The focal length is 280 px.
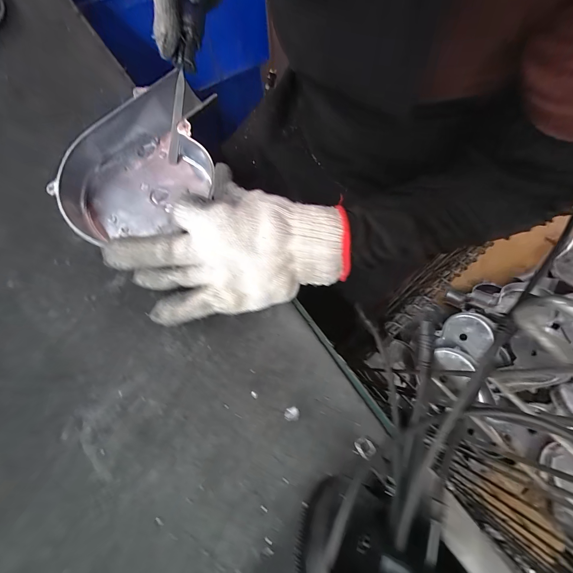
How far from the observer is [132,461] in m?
0.220

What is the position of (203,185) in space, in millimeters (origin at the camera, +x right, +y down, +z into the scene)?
(-86, -104, 289)

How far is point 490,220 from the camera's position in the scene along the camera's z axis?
22.3 cm

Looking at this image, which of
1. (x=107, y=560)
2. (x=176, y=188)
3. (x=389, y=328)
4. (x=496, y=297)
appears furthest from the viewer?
(x=496, y=297)

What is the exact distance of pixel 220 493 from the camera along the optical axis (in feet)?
0.689

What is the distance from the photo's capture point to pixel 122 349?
25.0 cm

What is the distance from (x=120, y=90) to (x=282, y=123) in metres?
0.215

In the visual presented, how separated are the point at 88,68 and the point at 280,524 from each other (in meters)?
0.566

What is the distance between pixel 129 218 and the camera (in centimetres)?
27.8

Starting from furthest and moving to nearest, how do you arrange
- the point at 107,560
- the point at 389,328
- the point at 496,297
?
1. the point at 496,297
2. the point at 389,328
3. the point at 107,560

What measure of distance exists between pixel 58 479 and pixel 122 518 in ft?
0.200

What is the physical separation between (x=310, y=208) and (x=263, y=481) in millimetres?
214

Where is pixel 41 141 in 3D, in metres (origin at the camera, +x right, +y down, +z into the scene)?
(-0.298, -0.176, 0.338)

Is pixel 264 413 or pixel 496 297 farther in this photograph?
pixel 496 297

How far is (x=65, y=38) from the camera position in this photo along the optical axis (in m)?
0.385

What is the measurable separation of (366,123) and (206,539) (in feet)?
1.228

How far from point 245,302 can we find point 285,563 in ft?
0.618

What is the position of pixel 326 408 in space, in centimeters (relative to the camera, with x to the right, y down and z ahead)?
(3.3, 9.9, 22.6)

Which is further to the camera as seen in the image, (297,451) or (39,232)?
(39,232)

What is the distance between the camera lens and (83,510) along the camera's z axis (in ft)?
0.690

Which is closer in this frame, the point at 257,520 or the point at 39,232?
the point at 257,520

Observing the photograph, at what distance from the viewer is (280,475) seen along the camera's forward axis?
0.212m

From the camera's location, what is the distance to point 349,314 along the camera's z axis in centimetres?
51.6
